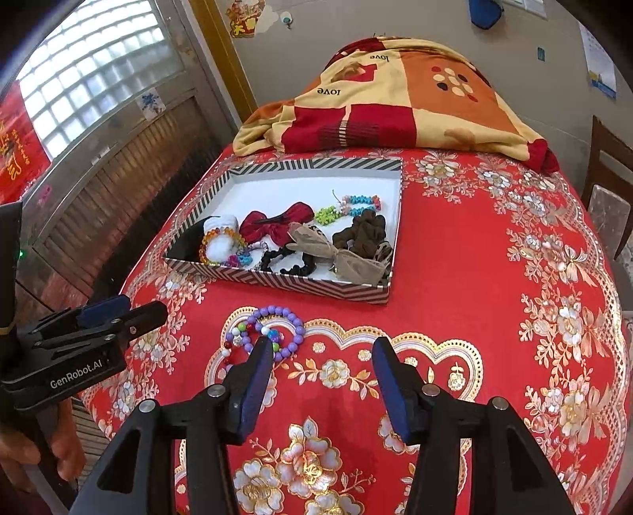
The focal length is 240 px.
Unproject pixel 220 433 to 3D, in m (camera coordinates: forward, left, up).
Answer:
(0.062, 0.031, -0.048)

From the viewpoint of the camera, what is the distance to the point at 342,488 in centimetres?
15.3

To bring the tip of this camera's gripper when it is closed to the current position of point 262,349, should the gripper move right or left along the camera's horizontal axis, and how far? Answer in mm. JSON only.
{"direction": "left", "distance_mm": 27}

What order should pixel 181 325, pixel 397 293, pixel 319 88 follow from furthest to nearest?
pixel 319 88 > pixel 181 325 > pixel 397 293

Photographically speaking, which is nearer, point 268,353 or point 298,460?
point 268,353

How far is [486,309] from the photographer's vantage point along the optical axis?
0.686ft

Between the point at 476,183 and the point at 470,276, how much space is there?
0.192 meters

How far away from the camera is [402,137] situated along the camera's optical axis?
1.229 ft

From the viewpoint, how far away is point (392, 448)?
165 millimetres

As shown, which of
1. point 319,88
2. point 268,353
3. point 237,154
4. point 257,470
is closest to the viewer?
point 268,353

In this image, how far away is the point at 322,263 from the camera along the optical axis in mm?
285

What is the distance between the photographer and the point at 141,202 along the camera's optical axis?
475 millimetres

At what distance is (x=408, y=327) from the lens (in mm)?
222

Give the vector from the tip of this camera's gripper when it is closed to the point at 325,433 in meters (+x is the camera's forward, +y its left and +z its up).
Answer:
(0.056, -0.005, -0.097)

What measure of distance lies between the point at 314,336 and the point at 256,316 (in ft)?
0.229

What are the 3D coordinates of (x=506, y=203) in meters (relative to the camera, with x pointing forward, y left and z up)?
(0.277, -0.288, 0.119)

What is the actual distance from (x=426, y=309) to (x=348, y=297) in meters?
0.081

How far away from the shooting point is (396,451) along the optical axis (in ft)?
0.533

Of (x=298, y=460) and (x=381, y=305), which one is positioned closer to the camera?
(x=298, y=460)

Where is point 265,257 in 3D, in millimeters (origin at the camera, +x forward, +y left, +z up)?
(286, 64, 28)

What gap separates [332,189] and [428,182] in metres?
0.154

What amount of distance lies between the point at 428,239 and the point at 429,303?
0.088m

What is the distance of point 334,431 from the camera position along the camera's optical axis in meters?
0.185

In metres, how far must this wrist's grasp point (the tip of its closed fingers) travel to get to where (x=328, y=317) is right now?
0.119

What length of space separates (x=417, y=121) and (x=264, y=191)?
31.6 centimetres

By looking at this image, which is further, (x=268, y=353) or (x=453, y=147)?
(x=453, y=147)

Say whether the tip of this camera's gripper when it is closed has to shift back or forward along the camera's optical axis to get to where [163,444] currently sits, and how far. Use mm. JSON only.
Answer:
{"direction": "back", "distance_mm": 75}
